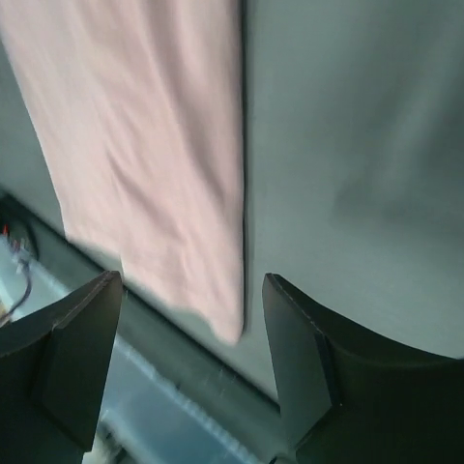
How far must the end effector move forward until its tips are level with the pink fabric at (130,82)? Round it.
12 cm.

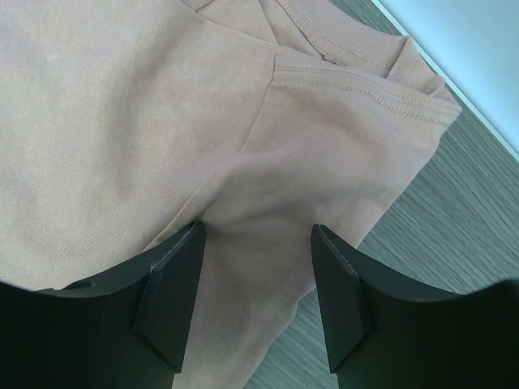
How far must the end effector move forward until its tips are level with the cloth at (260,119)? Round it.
4 cm.

